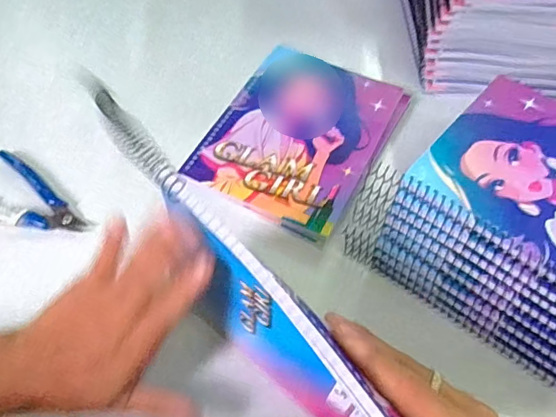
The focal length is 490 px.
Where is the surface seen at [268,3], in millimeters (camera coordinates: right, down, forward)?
(-12, -253, 600)

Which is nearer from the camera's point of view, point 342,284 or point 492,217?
point 492,217

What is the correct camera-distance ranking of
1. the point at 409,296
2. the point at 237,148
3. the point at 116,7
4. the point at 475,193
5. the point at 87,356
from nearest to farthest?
the point at 87,356 → the point at 475,193 → the point at 409,296 → the point at 237,148 → the point at 116,7

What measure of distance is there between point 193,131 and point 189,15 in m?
0.19

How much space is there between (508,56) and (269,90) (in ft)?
0.78

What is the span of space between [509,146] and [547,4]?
0.17 metres

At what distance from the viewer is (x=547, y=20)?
1.435 ft

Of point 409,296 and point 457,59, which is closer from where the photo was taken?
point 409,296

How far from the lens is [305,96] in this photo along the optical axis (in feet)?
1.60

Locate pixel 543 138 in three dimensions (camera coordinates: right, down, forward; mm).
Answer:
(197, -52, 361)

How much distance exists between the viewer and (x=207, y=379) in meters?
0.35

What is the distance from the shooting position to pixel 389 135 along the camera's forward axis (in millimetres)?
469

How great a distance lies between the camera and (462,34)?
1.509 ft

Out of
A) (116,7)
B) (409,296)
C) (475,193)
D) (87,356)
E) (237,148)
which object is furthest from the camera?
(116,7)

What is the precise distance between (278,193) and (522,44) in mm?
277

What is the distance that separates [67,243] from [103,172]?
7.7cm

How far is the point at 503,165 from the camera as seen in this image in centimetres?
34.7

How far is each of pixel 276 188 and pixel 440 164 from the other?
0.14 meters

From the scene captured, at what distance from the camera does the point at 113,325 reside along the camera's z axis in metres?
0.30

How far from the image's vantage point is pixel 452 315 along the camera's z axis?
1.230 feet

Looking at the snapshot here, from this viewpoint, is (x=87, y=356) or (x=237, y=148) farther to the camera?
(x=237, y=148)

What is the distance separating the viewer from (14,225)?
0.41 m

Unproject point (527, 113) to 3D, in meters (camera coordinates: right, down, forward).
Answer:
(0.193, -0.073, 0.375)
